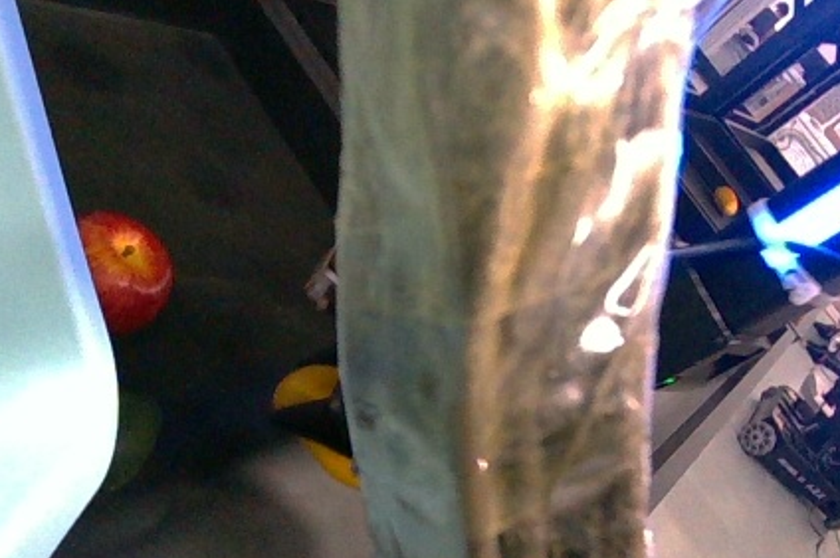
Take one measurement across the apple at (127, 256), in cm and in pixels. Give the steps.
Actual size ≈ 7.4 cm
Endpoints: (115, 213), (148, 323)
Size in the image = √((148 − 115)² + (323 − 213)²) = 115 px
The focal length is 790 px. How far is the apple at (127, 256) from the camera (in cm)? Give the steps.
Depth = focal length × actual size ÷ size in the image = 790 × 7.4 ÷ 115 = 50.8 cm
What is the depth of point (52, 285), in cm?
20.9
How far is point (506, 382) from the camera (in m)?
0.054
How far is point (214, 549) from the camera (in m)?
0.500
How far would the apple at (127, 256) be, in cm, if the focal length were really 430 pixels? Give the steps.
Depth = focal length × actual size ÷ size in the image = 430 × 7.4 ÷ 115 = 27.7 cm
